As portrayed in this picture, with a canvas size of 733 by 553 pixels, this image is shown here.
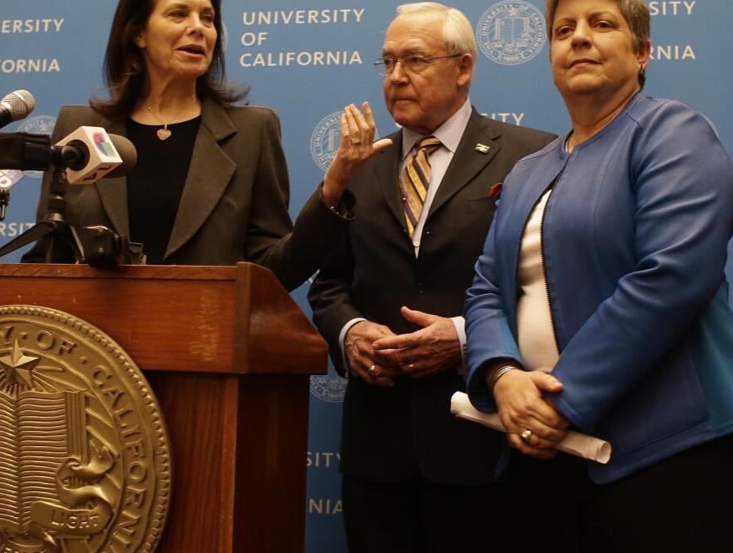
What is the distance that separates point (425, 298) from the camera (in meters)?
2.24

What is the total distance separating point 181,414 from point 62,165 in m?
0.42

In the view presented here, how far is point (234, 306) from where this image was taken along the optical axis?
56.5 inches

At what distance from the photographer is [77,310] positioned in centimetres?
149

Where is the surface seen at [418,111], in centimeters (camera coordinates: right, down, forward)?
(12, -38, 234)

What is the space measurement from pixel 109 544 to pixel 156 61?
4.16 ft

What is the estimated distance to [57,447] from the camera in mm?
1446

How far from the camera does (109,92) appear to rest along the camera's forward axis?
2.32 m

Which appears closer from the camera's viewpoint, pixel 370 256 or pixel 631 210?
pixel 631 210

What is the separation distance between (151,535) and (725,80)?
2.09m

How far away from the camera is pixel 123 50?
2.36m

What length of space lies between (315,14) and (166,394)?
1837mm

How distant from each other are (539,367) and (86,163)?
2.84 ft

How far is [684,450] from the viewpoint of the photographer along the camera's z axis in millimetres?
1620

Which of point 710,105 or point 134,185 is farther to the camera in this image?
point 710,105

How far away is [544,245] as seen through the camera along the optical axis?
1812 mm

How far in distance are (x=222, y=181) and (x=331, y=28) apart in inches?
40.5

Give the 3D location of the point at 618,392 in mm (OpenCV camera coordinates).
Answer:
(403, 186, 1629)

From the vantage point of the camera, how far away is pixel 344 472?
2.30 m

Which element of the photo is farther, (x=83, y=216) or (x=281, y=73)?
(x=281, y=73)

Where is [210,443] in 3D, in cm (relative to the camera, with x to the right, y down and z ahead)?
(-23, 24, 144)

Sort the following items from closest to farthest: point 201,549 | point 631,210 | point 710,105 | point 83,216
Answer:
point 201,549
point 631,210
point 83,216
point 710,105

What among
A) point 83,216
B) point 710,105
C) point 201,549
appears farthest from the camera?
point 710,105
